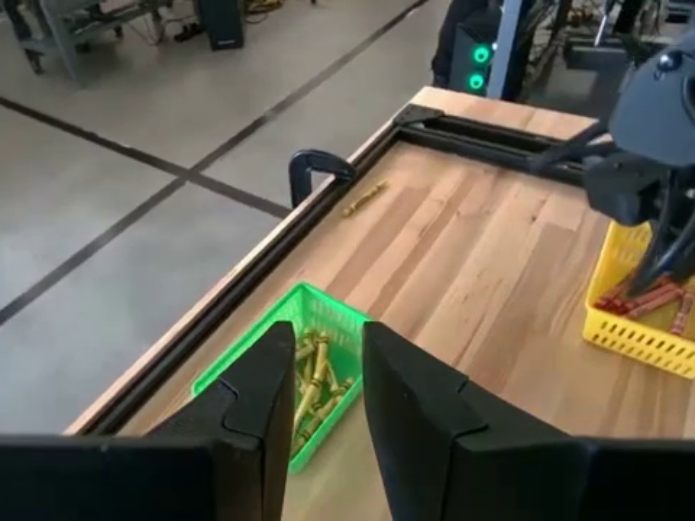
Looking at the image, is the yellow bin at [639, 339] situated on the gripper's left or right?

right

Please report the distance between the lens and the yellow bin at [639, 339].

40cm

Compute the distance along the gripper's forward axis from the finger tips to the green bin at [307, 306].

33cm

